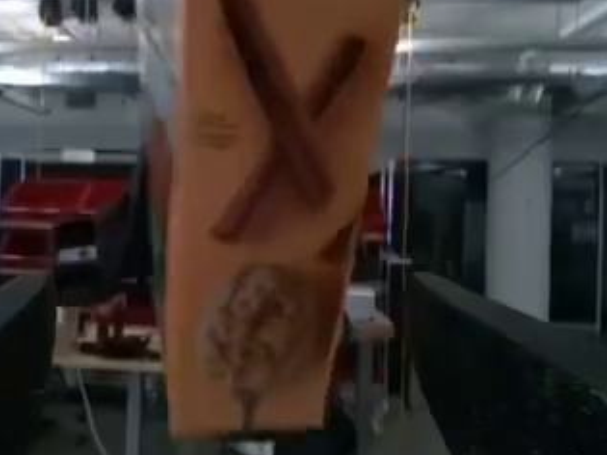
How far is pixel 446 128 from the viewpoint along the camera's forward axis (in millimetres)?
5438

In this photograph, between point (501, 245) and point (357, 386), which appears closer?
point (357, 386)

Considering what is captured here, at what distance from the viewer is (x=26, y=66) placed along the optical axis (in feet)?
15.325

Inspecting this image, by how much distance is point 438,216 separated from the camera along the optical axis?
5.479m

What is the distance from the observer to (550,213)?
18.476 feet

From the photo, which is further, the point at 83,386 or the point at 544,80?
the point at 544,80

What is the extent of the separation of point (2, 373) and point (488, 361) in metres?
0.065

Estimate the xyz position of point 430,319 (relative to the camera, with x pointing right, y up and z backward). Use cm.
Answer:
(1.9, -1.4, -10.4)

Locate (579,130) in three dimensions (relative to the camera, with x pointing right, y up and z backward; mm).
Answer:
(2249, 823, -5651)

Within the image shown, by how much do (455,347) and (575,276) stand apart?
19.843 ft

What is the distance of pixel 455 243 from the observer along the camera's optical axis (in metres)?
5.517

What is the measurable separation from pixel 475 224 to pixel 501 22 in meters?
1.630

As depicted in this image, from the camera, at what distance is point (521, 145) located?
18.211 ft

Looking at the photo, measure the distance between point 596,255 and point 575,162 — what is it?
796 millimetres

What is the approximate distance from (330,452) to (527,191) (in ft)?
17.247

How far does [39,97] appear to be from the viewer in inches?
186.92

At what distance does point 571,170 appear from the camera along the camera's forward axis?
18.567 ft

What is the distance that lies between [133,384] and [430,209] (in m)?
3.297

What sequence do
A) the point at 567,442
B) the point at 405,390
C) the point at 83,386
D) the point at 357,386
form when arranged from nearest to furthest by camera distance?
the point at 567,442 < the point at 357,386 < the point at 83,386 < the point at 405,390

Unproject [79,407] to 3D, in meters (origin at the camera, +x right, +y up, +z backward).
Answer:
(-1.482, -1.202, -4.002)

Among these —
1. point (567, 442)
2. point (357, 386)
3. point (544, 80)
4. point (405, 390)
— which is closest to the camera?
point (567, 442)

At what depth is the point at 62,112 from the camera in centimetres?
479.3

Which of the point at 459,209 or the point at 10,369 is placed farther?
the point at 459,209
